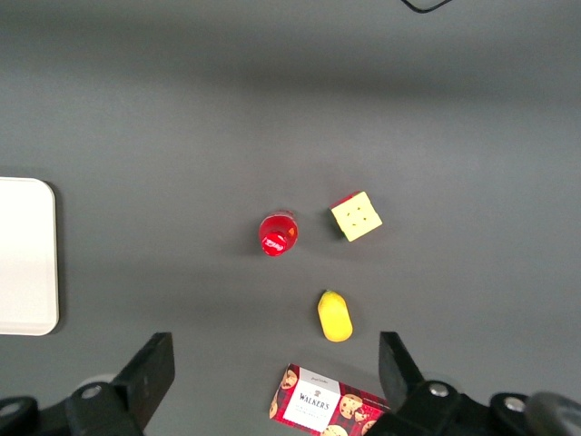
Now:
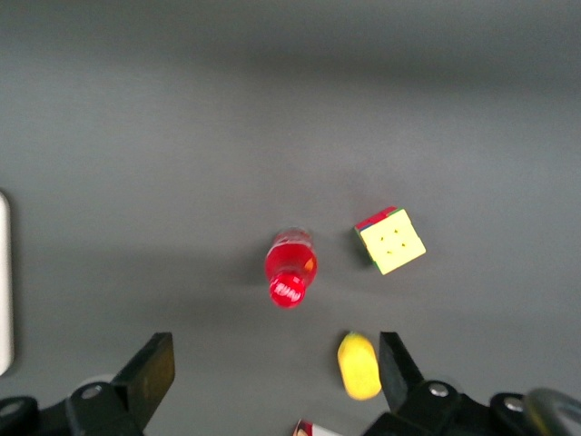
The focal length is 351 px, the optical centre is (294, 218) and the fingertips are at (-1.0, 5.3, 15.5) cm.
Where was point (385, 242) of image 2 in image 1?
[350, 216]
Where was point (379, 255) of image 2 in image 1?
[347, 227]
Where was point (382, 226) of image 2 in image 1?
[348, 205]
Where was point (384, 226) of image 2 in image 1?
[349, 204]
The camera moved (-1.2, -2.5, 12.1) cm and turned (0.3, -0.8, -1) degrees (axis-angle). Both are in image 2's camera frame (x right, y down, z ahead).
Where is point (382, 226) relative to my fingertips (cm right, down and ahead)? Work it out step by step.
In image 1: (348, 205)
Lens distortion: small
Corrected for the turn = (348, 205) rotated by (-0.3, 0.8, 1) degrees = (353, 208)
Disparity in x = 353 - 382 = -29 px
Pixels from centre = 353 - 294 = 59 px
Depth = (focal length * move right - pixels from centre * move ahead) / disparity = (351 * (-1.2) - 59 * 12.1) / (-29) = (-421.2 - 713.9) / (-29) = -1135.1 / (-29) = 39.1 cm
Right of the camera = (x - centre x) * depth / focal length = (382 - 294) * 39.1 / 351 = 9.8 cm
Down from the camera = (y - centre y) * depth / focal length = (226 - 218) * 39.1 / 351 = 0.9 cm
Offset = (right, down, depth) - fingertips = (9.8, 0.9, 39.1) - (-1.0, 5.3, 15.5) = (10.8, -4.4, 23.6) cm
Between the fingers? no
